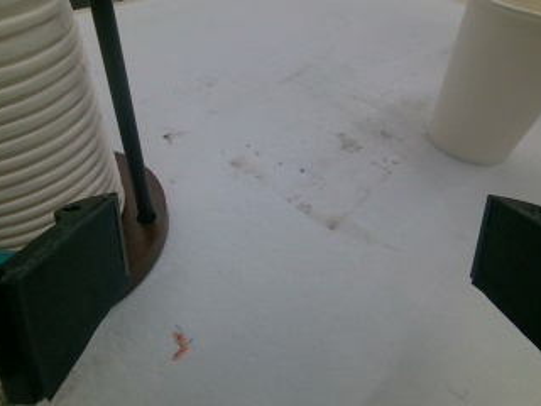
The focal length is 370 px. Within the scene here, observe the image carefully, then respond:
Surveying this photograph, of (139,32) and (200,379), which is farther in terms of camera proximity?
(139,32)

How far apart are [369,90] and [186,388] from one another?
25.6cm

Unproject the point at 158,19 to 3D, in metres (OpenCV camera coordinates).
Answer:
(-0.117, -0.192, 0.379)

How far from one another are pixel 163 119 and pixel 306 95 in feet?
0.364

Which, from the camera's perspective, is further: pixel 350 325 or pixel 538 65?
pixel 538 65

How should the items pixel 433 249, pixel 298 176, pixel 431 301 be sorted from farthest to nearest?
pixel 298 176 > pixel 433 249 > pixel 431 301

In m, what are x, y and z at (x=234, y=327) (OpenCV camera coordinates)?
(-0.014, 0.049, 0.145)

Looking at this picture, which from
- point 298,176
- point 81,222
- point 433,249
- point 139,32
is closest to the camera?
point 81,222

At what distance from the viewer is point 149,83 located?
0.279 metres

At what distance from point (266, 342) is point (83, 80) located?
0.377 ft

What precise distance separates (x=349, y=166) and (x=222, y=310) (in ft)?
0.395

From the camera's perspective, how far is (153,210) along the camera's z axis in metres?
0.166

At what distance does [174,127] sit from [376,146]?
13.3 centimetres

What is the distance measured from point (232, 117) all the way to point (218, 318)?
151 mm

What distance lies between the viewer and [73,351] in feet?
0.222

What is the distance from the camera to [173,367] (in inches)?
5.20

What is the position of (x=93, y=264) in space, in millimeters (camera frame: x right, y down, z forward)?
(-37, 13, 76)

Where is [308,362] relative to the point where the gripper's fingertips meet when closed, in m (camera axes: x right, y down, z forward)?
(0.006, 0.052, 0.024)

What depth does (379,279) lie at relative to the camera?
16.6 cm

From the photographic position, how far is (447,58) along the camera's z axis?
35.9cm

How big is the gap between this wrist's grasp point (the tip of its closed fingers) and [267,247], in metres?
0.064

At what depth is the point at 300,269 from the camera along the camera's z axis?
0.548 ft

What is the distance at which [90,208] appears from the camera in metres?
0.080

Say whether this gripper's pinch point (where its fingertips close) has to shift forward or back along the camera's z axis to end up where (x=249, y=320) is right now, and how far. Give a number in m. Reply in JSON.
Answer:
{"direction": "forward", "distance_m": 0.034}

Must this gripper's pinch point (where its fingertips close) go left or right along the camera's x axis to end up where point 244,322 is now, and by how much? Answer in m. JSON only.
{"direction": "left", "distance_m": 0.019}

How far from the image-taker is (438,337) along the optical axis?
14.9 centimetres
